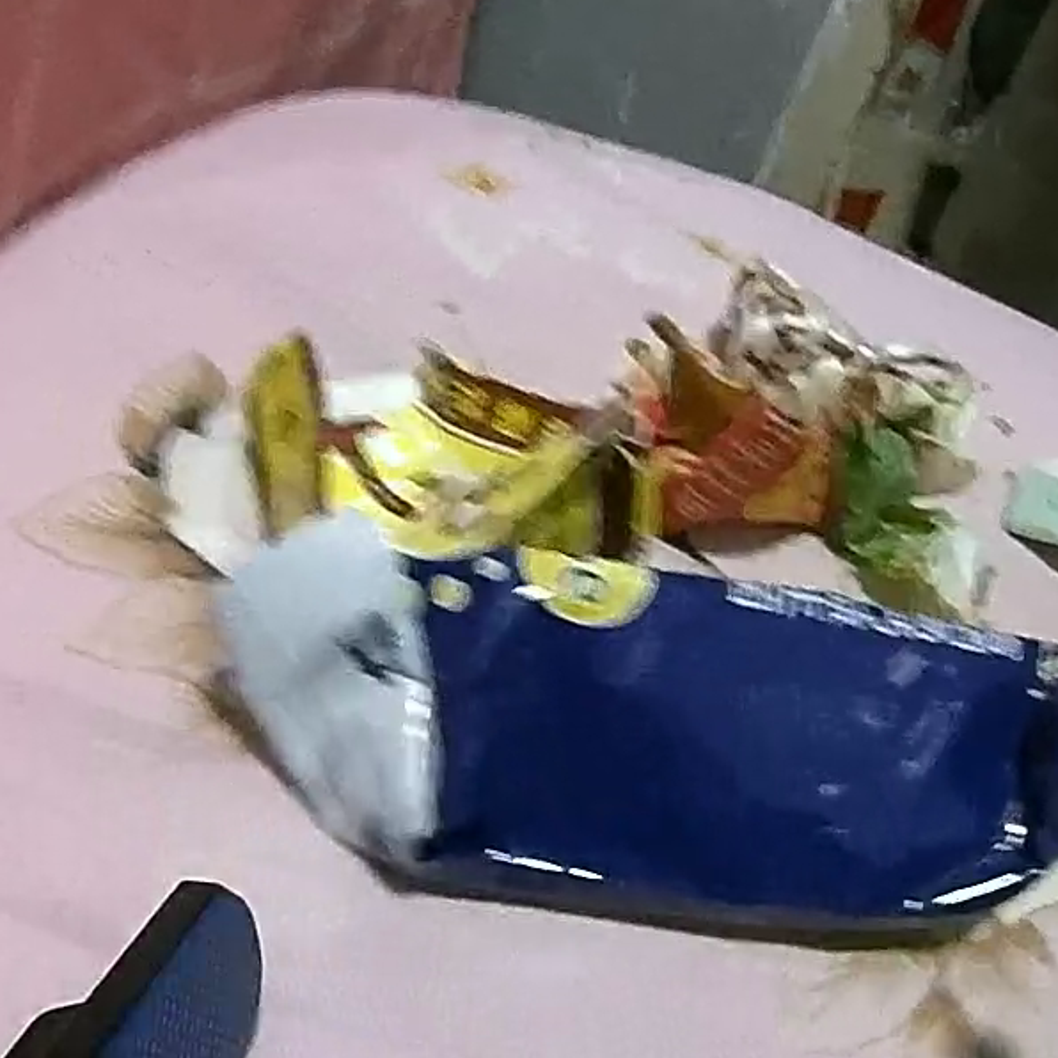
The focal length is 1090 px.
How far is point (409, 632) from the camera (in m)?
0.13
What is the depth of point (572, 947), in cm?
13.3
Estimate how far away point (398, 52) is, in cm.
44.6
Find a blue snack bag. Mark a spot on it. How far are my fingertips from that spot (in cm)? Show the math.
Where the fingertips would meet: pixel (692, 866), depth ≈ 13.1 cm
Blue snack bag: pixel (742, 734), depth ≈ 13.7 cm
Ahead = object depth - fingertip depth = 13.7 - 13.1 = 0.6 cm
Right of the fingertips ≈ 0.6 cm
Down from the fingertips ≈ -1.6 cm
Total distance = √(ahead² + right² + down²) = √(0.6² + 0.6² + (-1.6)²) = 1.8 cm
